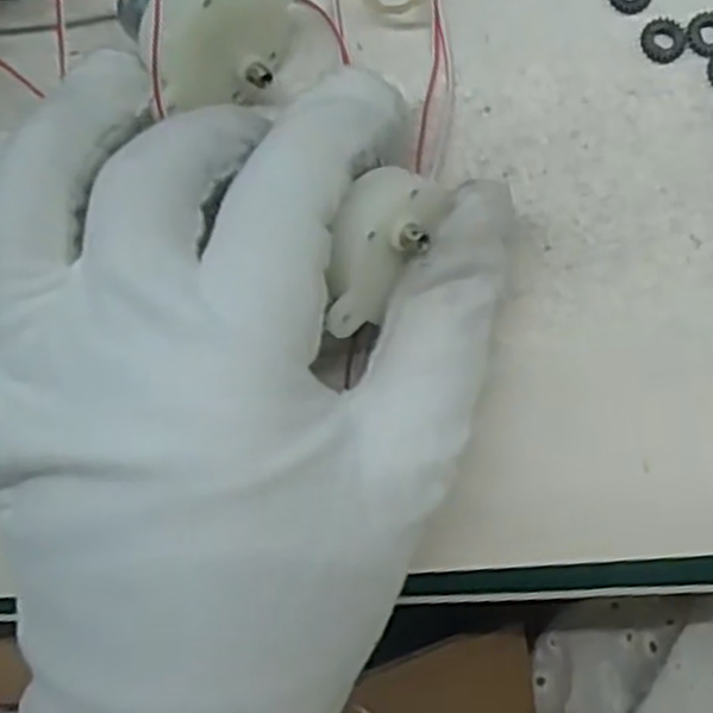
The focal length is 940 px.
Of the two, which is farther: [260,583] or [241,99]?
[241,99]

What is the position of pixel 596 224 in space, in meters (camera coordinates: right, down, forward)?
(0.056, -0.031, 0.211)

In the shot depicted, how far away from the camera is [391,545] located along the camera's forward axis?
0.617ft

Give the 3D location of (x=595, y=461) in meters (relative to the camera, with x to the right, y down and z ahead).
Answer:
(0.054, 0.023, 0.209)

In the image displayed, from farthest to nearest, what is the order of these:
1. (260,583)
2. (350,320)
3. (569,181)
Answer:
(569,181)
(350,320)
(260,583)

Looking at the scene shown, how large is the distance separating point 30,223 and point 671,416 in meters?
0.141

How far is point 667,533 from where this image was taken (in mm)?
209

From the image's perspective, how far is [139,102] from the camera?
7.92 inches

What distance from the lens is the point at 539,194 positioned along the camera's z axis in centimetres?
21.4

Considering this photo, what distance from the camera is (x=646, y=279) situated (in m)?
0.208

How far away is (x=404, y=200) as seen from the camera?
18.7 cm

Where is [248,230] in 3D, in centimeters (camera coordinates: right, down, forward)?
(-2.0, -2.4, 17.7)

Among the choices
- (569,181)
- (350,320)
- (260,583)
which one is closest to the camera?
(260,583)

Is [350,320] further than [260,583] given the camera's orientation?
Yes

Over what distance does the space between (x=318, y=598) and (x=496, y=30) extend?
0.436ft

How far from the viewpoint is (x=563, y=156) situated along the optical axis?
21.3 centimetres

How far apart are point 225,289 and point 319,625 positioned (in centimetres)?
6.4

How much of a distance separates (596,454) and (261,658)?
0.084 metres

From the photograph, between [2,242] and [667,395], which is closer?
[2,242]

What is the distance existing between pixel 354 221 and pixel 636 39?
0.086 meters

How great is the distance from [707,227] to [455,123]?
2.53 inches

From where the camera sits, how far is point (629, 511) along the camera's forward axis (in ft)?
0.685

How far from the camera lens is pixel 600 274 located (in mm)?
210
